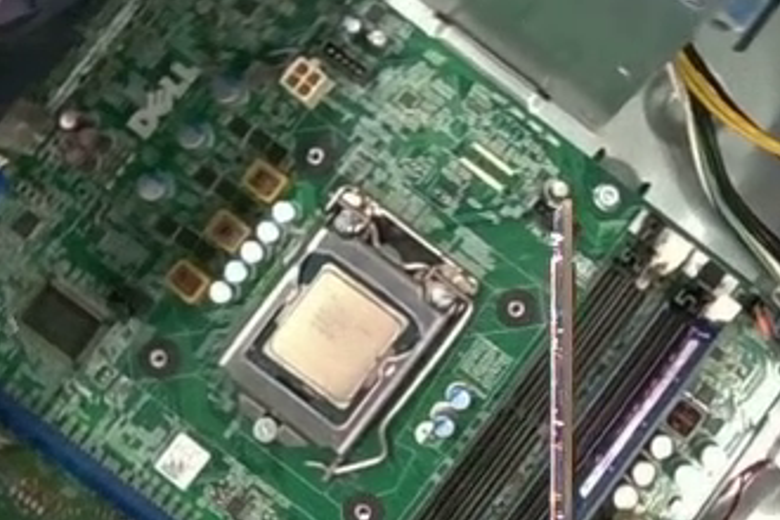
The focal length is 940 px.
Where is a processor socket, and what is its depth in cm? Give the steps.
Pixel: (334, 351)
Edge pixels: (282, 424), (417, 236)
Apparent size = √((417 − 282)² + (424 − 236)²) = 231 px
Real size ≈ 6.7 cm
Distance from the camera = focal length × real size ÷ apparent size = 940 × 6.7 ÷ 231 = 27.3 cm
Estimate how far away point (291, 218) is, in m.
0.275
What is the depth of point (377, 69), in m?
0.282
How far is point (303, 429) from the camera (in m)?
0.271
